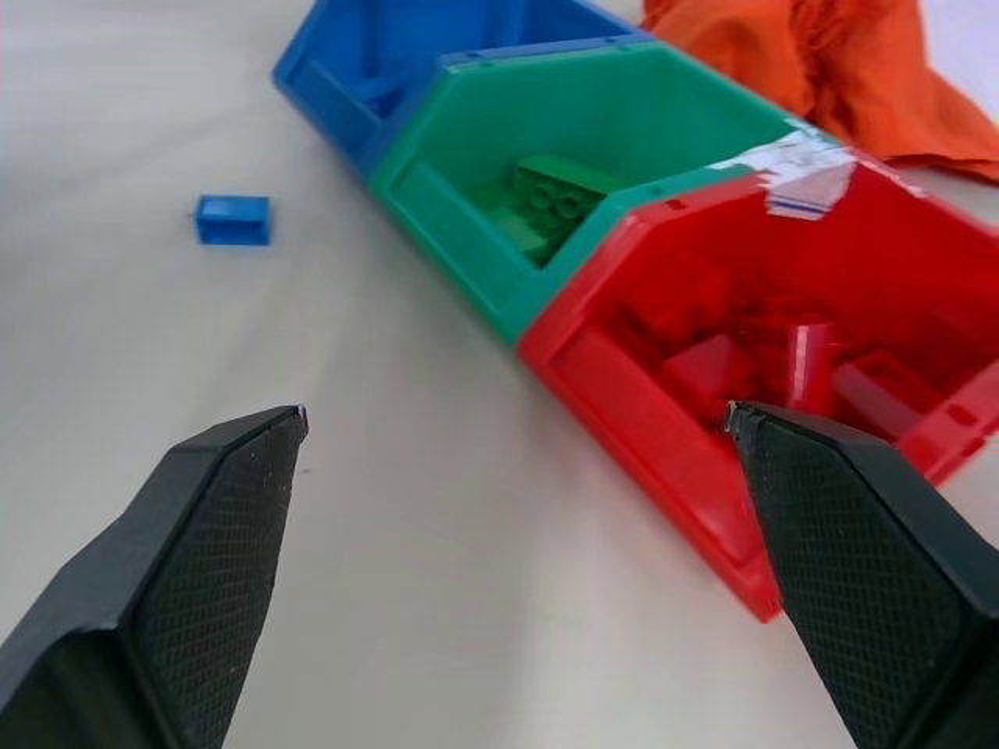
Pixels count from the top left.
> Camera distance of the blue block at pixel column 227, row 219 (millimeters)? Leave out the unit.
276
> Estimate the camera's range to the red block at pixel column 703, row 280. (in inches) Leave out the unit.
9.0
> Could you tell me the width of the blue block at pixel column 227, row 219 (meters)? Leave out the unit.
0.021
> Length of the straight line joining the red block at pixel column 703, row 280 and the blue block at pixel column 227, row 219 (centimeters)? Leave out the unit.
20.7
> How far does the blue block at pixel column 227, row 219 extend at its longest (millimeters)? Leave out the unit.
32
